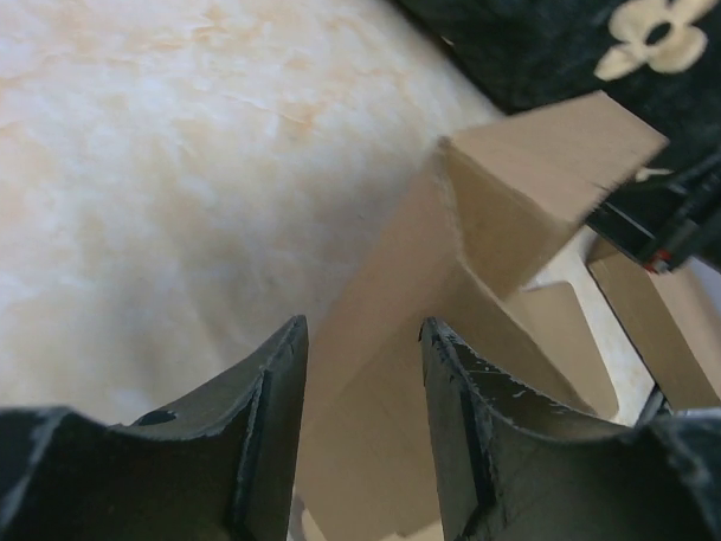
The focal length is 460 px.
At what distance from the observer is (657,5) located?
1.450 feet

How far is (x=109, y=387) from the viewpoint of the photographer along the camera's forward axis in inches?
9.16

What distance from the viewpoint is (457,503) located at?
3.75 inches

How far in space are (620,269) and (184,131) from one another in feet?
1.81

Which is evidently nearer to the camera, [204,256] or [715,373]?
[204,256]

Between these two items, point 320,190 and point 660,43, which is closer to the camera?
point 320,190

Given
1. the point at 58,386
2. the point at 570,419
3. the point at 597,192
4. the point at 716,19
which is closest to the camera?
the point at 570,419

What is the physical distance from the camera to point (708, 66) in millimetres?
476

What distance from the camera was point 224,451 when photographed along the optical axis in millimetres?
65

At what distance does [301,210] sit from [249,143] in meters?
0.06

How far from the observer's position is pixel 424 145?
1.544 feet

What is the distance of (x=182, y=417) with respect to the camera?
7.3 cm

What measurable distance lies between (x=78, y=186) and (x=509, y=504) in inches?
10.64

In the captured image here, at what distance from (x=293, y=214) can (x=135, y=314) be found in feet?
0.43

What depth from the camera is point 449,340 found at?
0.12 meters

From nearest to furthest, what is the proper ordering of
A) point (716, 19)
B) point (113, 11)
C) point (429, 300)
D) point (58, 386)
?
point (429, 300), point (58, 386), point (113, 11), point (716, 19)

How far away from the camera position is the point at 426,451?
0.591 ft

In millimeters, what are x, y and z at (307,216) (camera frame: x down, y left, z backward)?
(-41, 40, -346)

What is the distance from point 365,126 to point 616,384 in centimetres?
44.1

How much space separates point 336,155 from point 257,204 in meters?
0.10

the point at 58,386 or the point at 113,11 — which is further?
the point at 113,11

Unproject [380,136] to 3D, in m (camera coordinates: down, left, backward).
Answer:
(-0.125, -0.019, -0.430)

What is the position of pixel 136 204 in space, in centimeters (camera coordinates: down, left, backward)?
(-3.9, 13.0, -27.0)
